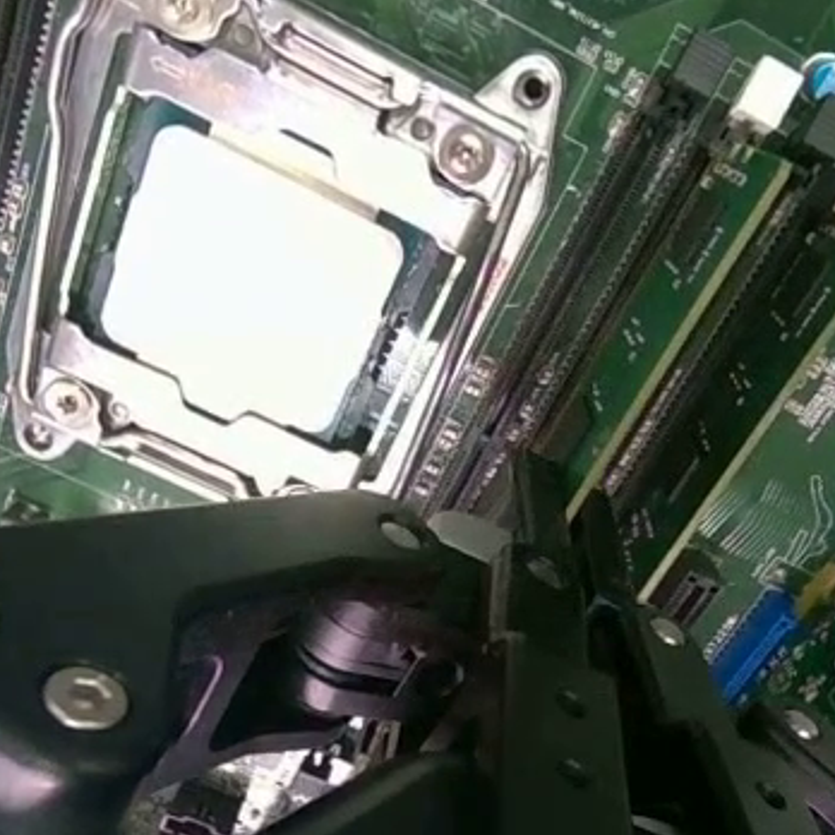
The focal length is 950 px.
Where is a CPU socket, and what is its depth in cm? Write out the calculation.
Pixel: (293, 219)
Edge pixels: (59, 208), (495, 302)
Size in the image = sqrt((495 - 59)^2 + (302 - 208)^2) = 446 px
Real size: about 7.4 cm
Distance = focal length * real size / size in the image = 950 * 7.4 / 446 = 15.8 cm
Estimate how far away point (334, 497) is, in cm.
11.6
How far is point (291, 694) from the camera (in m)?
0.107
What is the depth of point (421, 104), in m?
0.145
